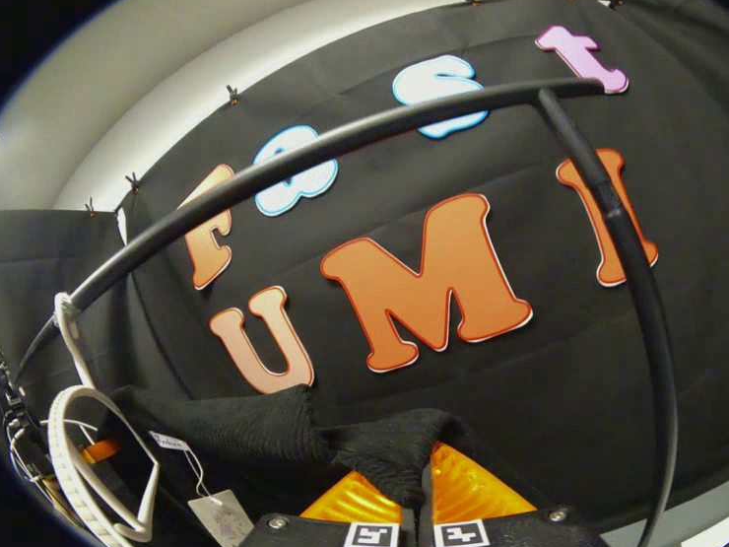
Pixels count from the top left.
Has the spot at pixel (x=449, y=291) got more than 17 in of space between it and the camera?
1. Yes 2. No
1
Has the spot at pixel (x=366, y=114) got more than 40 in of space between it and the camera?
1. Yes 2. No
2
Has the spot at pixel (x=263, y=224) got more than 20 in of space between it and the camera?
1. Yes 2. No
1
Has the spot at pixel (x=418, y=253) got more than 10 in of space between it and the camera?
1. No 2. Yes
2
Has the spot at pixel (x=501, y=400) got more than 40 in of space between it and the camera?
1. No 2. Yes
1
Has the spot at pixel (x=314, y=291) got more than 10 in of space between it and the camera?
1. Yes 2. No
1
